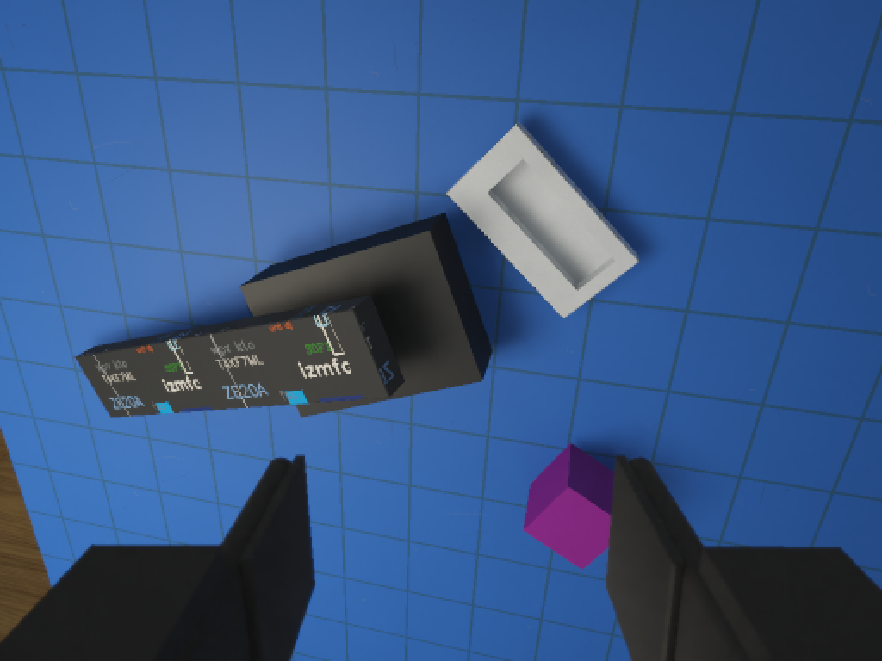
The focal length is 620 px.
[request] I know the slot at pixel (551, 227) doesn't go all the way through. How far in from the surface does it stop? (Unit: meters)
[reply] 0.009
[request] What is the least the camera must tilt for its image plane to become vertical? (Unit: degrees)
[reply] 62
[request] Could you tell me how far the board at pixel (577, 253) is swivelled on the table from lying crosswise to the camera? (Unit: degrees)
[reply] 45
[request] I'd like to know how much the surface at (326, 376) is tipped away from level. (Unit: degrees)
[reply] 13
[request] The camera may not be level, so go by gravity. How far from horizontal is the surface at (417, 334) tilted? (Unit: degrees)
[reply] 0
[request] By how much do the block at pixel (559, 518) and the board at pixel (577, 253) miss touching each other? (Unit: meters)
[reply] 0.076
